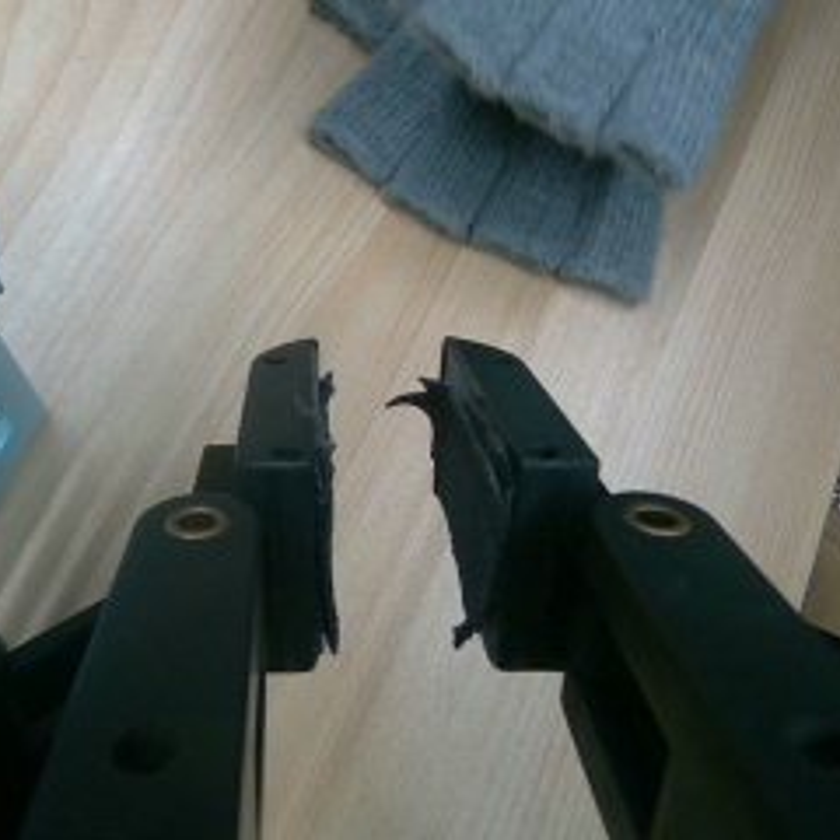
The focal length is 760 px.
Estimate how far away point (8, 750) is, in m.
0.06
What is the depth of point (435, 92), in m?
0.20
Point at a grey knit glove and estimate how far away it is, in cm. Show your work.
Pixel: (547, 204)
Edge pixels: (356, 81), (649, 278)
Span in pixels = √((649 − 356)² + (278 − 81)²) = 353 px
Physical span ≈ 9.3 cm
Depth = focal length × physical span ÷ span in pixels = 760 × 9.3 ÷ 353 = 20.0 cm
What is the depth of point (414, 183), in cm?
19.4
